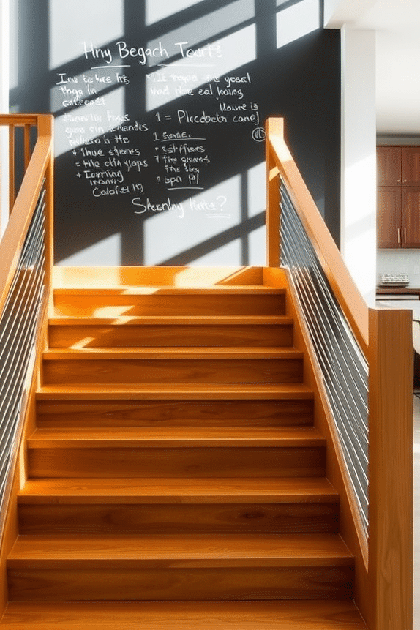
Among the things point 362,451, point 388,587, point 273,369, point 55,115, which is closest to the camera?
point 388,587

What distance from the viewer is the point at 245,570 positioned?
9.98 ft

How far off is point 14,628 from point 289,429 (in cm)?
151

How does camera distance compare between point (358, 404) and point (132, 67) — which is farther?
point (132, 67)

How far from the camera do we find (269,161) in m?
5.03

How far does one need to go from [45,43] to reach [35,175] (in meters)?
2.22

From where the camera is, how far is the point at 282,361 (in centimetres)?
407

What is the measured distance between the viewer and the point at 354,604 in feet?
10.00

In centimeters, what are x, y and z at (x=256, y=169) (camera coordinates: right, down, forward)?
(33, -103, 589)

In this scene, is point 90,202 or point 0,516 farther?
point 90,202

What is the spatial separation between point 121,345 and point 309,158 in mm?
2322

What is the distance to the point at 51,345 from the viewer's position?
424cm

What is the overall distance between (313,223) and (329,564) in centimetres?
141

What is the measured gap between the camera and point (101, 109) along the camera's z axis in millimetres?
5761

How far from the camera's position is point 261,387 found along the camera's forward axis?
156 inches

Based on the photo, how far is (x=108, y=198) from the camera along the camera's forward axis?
19.1 ft

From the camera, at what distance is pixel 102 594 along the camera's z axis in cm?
302

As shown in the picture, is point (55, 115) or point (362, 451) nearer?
point (362, 451)

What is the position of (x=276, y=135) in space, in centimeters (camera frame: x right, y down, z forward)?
(38, -104, 480)

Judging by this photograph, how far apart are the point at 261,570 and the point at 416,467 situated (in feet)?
10.2

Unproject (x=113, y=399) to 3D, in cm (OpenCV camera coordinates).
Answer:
(-43, 38, 375)

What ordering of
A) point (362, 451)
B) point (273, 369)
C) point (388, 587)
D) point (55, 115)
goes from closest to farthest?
point (388, 587) → point (362, 451) → point (273, 369) → point (55, 115)

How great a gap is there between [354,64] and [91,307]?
262 cm
